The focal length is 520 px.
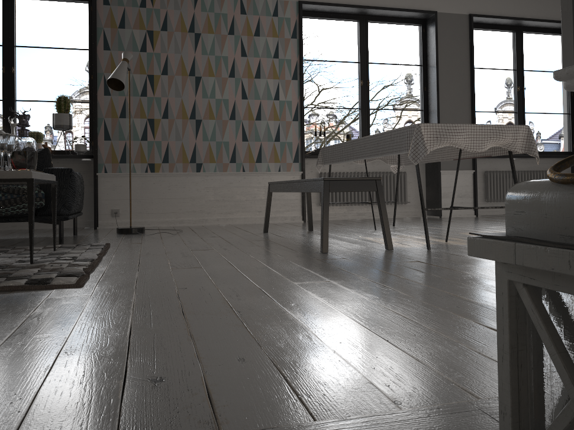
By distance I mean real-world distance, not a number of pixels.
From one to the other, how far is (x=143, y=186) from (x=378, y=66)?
36639 millimetres

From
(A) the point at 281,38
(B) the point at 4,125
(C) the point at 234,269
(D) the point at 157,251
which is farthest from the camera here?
(A) the point at 281,38

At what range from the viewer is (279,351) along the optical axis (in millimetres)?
1271

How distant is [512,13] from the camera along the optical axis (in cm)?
681

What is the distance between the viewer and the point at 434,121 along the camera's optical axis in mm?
6613

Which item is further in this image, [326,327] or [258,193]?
[258,193]

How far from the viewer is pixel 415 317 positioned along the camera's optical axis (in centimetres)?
158

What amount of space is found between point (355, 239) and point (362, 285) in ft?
6.21

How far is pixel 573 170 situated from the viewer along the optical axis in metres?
7.44

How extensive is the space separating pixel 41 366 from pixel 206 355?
1.19 feet

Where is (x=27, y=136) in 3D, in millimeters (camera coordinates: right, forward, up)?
(-1611, 3208, 490)

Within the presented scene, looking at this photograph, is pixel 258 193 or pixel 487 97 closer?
pixel 258 193

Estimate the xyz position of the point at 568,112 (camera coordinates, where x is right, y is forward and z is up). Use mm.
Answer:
(3986, 7374, 1455)

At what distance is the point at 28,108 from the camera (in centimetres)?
3340

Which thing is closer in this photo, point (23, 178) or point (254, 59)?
point (23, 178)

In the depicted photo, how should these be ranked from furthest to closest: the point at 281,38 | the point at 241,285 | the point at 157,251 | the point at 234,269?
1. the point at 281,38
2. the point at 157,251
3. the point at 234,269
4. the point at 241,285

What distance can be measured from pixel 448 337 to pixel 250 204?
474cm

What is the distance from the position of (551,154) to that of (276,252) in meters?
5.60

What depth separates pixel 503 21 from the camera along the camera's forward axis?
6.85 meters

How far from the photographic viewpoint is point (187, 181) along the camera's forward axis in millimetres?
5818

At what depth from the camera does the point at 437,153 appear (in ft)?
14.8

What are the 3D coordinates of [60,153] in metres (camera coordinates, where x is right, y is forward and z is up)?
(-2.47, 5.65, 0.67)

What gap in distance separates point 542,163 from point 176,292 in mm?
6749
